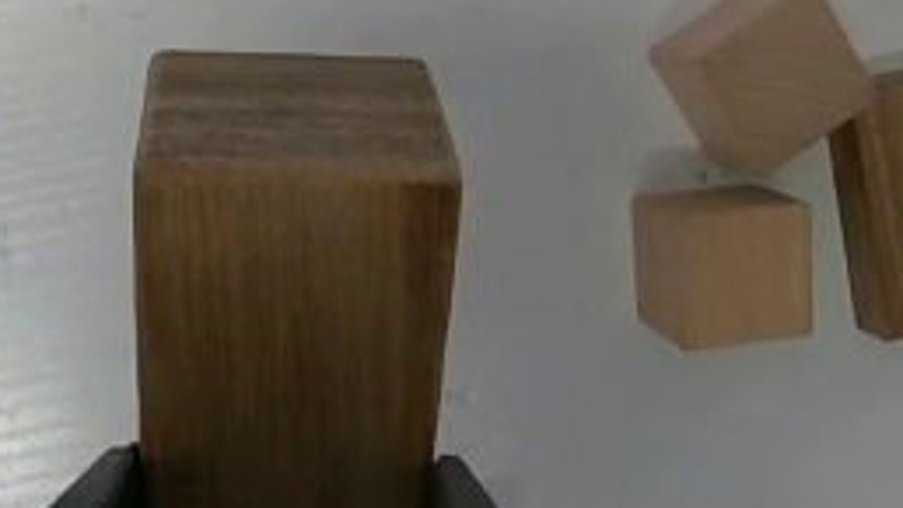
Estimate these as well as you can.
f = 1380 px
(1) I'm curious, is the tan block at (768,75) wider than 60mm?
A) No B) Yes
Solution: A)
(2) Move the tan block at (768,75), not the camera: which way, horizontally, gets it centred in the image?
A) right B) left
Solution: B)
